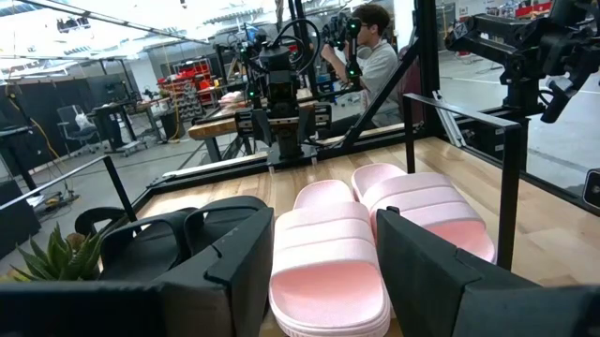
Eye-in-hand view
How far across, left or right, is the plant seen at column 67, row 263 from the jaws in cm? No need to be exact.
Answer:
Measured sideways from the fingers, the position of the plant seen at column 67, row 263 is 27 centimetres to the left.
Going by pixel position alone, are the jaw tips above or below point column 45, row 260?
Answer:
The jaw tips appear above point column 45, row 260 in the picture.
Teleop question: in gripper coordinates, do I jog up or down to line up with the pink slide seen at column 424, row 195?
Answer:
To aim directly at the pink slide seen at column 424, row 195, the end effector must shift, in its own frame, down.
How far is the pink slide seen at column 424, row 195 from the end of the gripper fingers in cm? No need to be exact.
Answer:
The straight-line distance between the gripper tips and the pink slide seen at column 424, row 195 is 21 centimetres.
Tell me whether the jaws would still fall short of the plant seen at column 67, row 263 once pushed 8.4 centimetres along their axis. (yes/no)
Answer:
Yes
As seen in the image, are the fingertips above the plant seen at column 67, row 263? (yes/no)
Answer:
Yes.
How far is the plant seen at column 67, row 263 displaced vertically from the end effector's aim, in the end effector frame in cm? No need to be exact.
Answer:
In the eye-in-hand camera, the up/down gap between the gripper's aim and the plant seen at column 67, row 263 is 16 centimetres down.
